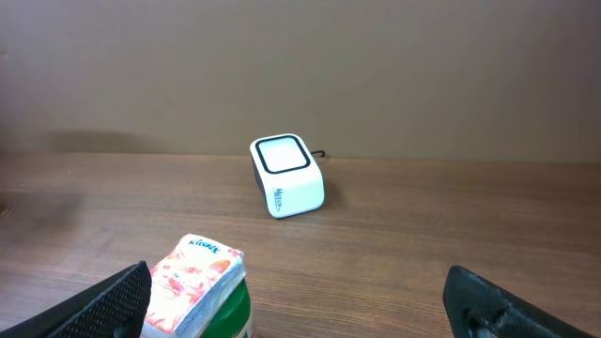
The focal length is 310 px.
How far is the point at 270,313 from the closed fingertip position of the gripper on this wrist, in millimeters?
240

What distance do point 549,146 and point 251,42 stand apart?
1.889 feet

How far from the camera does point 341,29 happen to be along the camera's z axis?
529 millimetres

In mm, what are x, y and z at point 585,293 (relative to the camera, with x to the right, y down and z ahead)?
(287, 124, 301)

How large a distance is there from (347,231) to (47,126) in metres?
0.83

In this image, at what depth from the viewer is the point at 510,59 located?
0.49 metres

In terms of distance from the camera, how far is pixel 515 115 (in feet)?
1.74

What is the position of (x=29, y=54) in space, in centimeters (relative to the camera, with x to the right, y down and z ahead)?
(-61.7, -26.2, 69.5)

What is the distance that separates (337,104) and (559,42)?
358 millimetres

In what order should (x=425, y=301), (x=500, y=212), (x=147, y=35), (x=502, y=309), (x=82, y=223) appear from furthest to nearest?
(x=147, y=35)
(x=82, y=223)
(x=500, y=212)
(x=425, y=301)
(x=502, y=309)

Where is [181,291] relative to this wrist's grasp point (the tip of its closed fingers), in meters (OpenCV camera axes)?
(-0.075, 0.046, 0.103)

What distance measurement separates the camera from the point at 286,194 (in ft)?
1.45

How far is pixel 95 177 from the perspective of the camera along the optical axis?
63.7 centimetres

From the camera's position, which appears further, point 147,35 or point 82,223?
point 147,35

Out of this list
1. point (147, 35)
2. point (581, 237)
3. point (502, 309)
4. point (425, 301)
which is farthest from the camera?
point (147, 35)

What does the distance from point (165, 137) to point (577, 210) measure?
2.528 ft

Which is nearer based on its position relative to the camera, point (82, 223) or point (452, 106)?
point (82, 223)

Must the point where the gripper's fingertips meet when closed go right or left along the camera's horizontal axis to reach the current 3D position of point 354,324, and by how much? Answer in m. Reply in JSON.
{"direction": "right", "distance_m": 0.055}

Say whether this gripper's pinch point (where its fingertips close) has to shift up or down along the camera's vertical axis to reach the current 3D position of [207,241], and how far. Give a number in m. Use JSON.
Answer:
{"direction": "down", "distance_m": 0.022}

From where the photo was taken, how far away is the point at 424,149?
1.941 ft

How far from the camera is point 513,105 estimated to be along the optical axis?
0.52 metres

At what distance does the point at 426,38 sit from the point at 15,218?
75.4 cm

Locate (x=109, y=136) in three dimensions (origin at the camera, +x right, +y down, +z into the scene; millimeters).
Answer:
(-467, -79, 752)

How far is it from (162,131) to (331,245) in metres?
0.51

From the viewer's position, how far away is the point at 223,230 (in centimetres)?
44.0

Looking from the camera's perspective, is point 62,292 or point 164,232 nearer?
point 62,292

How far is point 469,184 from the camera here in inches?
19.92
